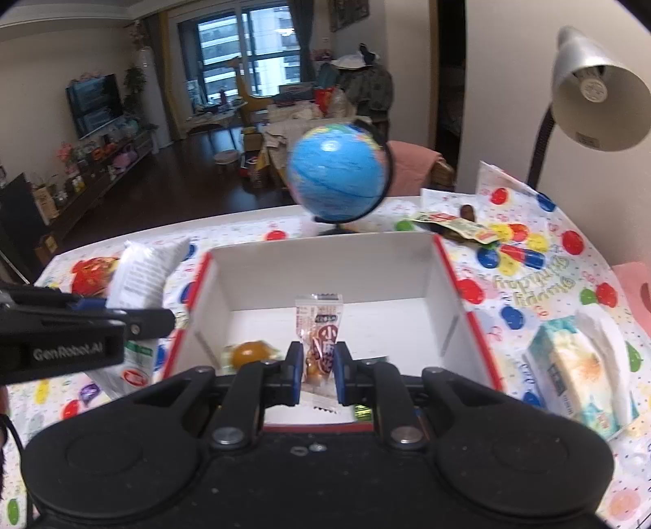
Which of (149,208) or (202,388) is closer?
(202,388)

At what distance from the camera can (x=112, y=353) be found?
10.6 cm

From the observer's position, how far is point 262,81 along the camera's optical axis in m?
3.956

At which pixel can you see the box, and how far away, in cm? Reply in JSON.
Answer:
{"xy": [326, 261], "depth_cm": 36.2}

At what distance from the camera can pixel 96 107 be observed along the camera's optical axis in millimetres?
2562

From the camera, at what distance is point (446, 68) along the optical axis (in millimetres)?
3125

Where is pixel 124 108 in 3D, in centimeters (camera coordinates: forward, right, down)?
(312.3, -275.7, -239.2)

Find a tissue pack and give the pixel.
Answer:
(578, 374)

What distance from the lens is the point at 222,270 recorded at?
36.7cm

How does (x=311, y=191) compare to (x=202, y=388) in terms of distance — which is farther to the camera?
(x=311, y=191)

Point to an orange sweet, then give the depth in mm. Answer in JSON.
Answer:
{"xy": [248, 353], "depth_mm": 326}

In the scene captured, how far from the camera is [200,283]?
1.037 ft

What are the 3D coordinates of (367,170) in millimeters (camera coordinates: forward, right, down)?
(357, 60, -133)

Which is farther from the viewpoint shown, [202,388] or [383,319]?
[383,319]

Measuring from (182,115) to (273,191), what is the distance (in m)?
3.094

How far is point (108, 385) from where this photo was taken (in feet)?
0.471

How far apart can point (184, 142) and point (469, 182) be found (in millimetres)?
4233

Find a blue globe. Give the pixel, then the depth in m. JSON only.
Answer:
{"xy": [338, 179], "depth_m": 0.354}

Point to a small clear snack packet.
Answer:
(322,338)

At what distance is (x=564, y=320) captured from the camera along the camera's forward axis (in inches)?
10.12

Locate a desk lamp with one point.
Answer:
(590, 94)

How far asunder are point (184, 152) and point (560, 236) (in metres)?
4.165

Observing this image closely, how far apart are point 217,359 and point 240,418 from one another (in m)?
0.302
